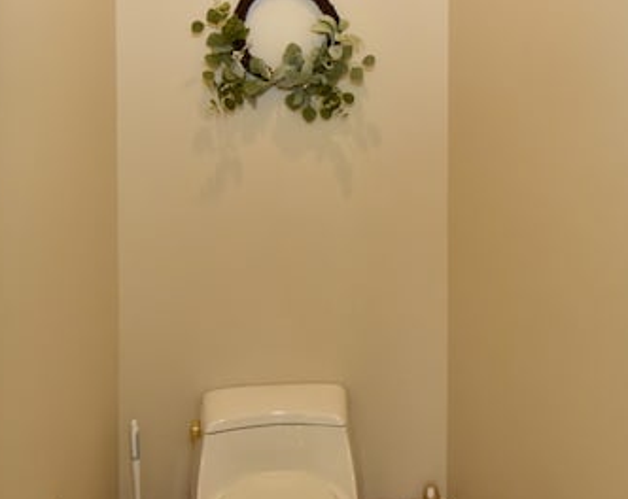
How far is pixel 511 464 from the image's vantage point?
1.63m

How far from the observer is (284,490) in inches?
72.5

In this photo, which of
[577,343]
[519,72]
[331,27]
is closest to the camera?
[577,343]

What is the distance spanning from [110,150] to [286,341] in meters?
0.79

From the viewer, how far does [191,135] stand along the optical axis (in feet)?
7.19

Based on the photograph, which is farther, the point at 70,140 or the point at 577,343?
the point at 70,140

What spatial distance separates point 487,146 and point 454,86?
410 millimetres

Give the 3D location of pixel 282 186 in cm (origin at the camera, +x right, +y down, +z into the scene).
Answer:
(-9, -20, 220)

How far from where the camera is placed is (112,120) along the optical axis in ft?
7.00

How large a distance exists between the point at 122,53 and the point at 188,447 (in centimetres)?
125

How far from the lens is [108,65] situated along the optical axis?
6.85 ft

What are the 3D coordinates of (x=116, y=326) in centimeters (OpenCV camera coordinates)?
(-60, 24, 218)

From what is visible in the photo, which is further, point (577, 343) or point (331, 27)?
point (331, 27)

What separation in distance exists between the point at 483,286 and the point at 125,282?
43.5 inches

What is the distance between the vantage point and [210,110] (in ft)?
7.17

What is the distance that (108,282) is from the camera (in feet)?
6.85

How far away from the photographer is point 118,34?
7.10ft

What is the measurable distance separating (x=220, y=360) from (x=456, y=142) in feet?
3.32

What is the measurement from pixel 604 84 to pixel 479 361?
956 millimetres

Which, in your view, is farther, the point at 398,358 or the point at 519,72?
the point at 398,358

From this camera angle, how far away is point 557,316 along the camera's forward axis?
53.2 inches

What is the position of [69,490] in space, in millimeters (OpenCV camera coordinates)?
(-552, 549, 1607)

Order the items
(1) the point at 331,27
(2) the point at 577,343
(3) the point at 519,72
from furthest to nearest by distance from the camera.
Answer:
1. (1) the point at 331,27
2. (3) the point at 519,72
3. (2) the point at 577,343
